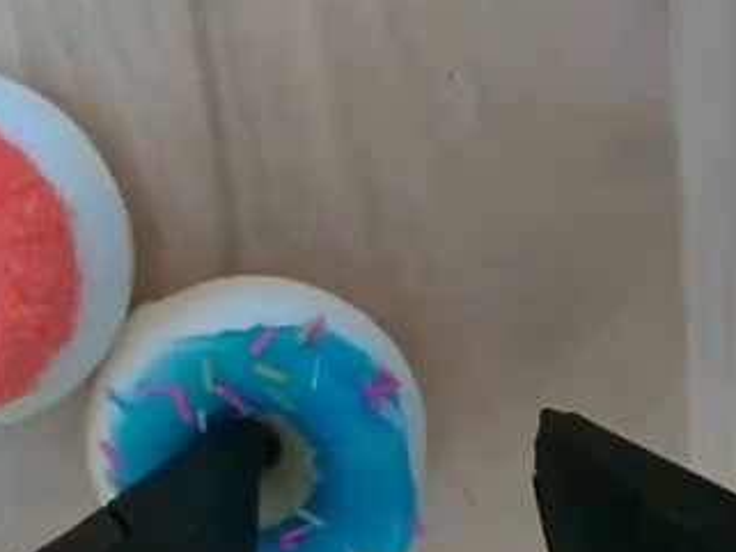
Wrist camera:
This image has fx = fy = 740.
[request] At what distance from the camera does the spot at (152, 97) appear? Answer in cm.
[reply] Depth: 10.1 cm.
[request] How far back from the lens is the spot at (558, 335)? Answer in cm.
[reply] About 11.2 cm from the camera.
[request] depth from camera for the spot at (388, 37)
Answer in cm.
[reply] Roughly 10.2 cm.
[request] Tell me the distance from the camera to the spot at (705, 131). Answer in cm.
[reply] 10.8 cm or so.
